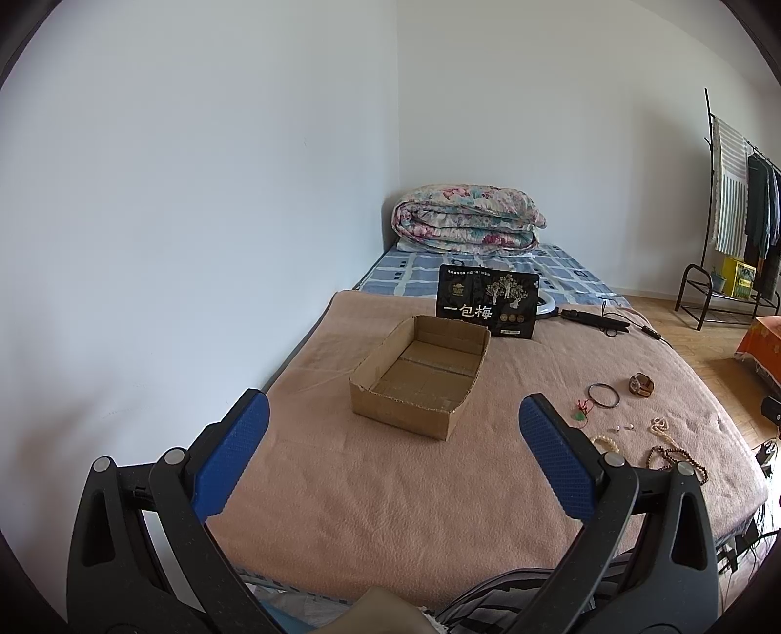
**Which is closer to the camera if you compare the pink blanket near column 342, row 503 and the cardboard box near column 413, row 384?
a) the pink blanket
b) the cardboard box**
a

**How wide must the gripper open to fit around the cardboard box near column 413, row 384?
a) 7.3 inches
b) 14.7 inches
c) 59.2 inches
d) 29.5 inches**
a

